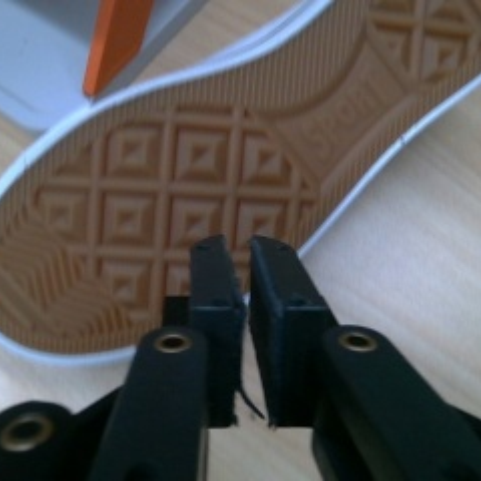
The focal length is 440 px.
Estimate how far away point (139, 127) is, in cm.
14.9
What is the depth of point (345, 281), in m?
0.198
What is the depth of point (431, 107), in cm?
16.3
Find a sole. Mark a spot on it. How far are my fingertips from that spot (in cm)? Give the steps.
Where the fingertips would meet: pixel (236, 265), depth ≈ 11.2 cm
Sole: pixel (235, 149), depth ≈ 15.4 cm
Forward = object depth − fingertip depth = 15.4 − 11.2 = 4.2 cm
Right of the fingertips ≈ 0.3 cm
Down from the fingertips ≈ -3.9 cm
Distance = √(forward² + right² + down²) = √(4.2² + 0.3² + (-3.9)²) = 5.7 cm
